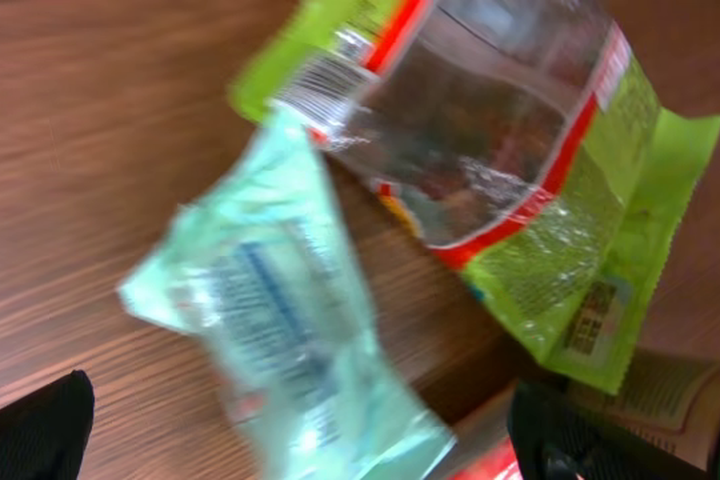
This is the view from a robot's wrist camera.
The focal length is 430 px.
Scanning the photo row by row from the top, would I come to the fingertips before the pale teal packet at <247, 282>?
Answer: No.
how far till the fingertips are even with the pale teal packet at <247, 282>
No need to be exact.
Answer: The remaining forward travel before the fingers are even with the pale teal packet at <247, 282> is 4 centimeters.
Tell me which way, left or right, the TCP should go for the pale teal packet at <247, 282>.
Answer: Relative to my fingers, the pale teal packet at <247, 282> is on my left.
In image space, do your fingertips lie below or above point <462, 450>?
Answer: In the frame, the fingertips are above point <462, 450>.
